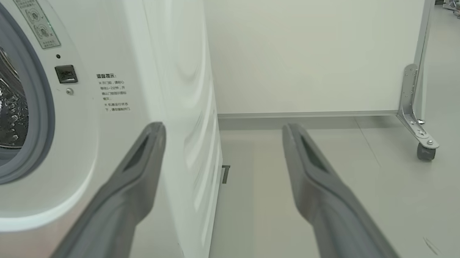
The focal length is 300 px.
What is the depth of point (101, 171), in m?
0.39
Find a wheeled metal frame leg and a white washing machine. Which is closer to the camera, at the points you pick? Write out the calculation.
Wheeled metal frame leg: pixel (428, 144), depth ≈ 83.9 cm
White washing machine: pixel (15, 35), depth ≈ 34.0 cm
Comparison: 34.0 < 83.9
Closer: white washing machine
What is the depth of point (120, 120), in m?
0.35
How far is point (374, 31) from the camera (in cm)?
88.1
